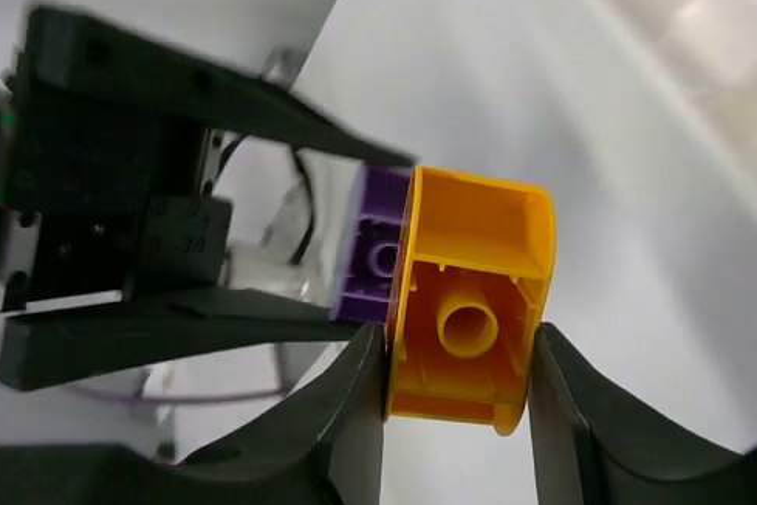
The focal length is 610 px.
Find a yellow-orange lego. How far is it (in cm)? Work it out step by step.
Position in the image: (479, 236)
Opposite edges: (447, 418), (490, 180)
Apparent span = √((490 - 447)² + (418 - 180)²) = 242 px
Actual span ≈ 5.5 cm
Depth = focal length · actual span / apparent span = 610 · 5.5 / 242 = 13.9 cm
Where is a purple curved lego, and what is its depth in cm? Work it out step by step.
Position in the image: (372, 233)
Opposite edges: (357, 320), (382, 169)
Apparent span = √((382 - 357)² + (320 - 169)²) = 153 px
Actual span ≈ 6.0 cm
Depth = focal length · actual span / apparent span = 610 · 6.0 / 153 = 23.9 cm
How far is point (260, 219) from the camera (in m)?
0.721
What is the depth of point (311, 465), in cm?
6.8
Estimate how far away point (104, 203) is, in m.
0.199
